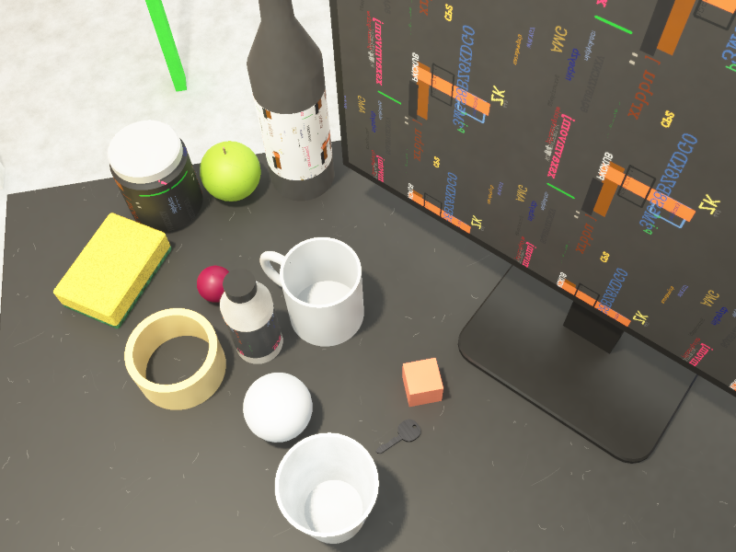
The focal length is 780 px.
Relative to the camera, pixel (97, 173) sits at a depth of 214.3 cm.
The actual distance between the ball at (212, 283) and the cube at (422, 382) is close to 24.5 cm.
The nearer to the camera, of pixel (700, 360) and the ball at (212, 283), is pixel (700, 360).
From where the picture was taken, the cube at (422, 382) is about 76.3 cm away.
The extra depth of pixel (298, 194) over the cup at (327, 487) is 16.3 cm.
Pixel (612, 413) lies at roughly 76.6 cm from the camera.
